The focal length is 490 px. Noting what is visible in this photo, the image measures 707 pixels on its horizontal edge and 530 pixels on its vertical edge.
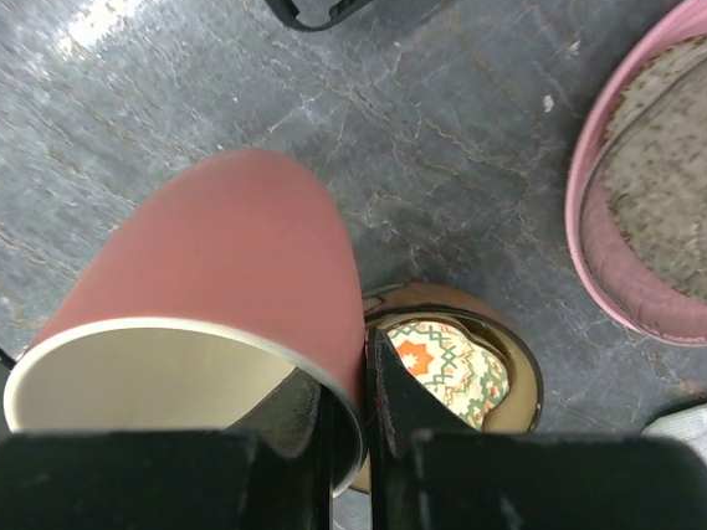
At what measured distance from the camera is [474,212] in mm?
268

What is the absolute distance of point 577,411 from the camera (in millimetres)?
336

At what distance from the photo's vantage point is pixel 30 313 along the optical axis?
0.295 m

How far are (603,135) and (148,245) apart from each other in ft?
0.699

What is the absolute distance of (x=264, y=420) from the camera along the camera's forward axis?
0.258 ft

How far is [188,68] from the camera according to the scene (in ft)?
0.766

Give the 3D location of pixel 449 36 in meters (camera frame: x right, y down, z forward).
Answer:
(0.045, -0.108, 0.228)

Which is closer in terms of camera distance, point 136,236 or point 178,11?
point 136,236

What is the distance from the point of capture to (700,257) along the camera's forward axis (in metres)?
0.265

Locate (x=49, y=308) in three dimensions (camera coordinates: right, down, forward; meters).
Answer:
(-0.184, 0.026, 0.293)

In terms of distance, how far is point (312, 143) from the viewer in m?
0.250

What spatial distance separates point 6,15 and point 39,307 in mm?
159

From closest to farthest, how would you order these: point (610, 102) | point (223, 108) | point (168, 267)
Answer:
1. point (168, 267)
2. point (610, 102)
3. point (223, 108)

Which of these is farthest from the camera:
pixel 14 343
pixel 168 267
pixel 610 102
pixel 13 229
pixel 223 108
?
pixel 14 343

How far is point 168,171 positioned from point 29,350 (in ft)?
0.579

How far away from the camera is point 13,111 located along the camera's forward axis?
0.241m

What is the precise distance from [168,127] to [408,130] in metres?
0.121

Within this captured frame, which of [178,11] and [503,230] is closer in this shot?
[178,11]

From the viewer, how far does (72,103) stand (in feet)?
0.788

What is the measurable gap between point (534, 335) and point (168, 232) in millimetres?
254

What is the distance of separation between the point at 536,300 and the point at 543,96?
12.0 centimetres

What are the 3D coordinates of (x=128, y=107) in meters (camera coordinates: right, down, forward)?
(-0.111, -0.078, 0.241)

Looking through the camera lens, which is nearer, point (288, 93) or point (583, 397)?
point (288, 93)
